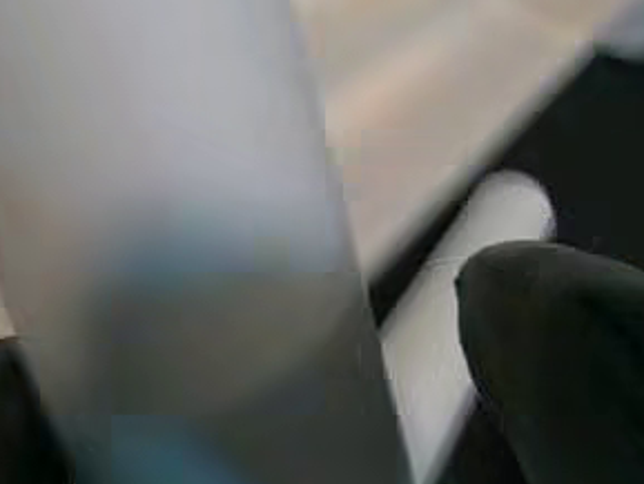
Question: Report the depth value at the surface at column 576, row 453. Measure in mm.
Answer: About 76 mm

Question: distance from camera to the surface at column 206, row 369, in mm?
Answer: About 75 mm

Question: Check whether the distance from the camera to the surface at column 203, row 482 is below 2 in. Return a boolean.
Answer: False

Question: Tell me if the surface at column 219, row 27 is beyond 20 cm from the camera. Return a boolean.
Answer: False

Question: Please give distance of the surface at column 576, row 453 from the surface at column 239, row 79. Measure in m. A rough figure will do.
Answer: About 0.04 m

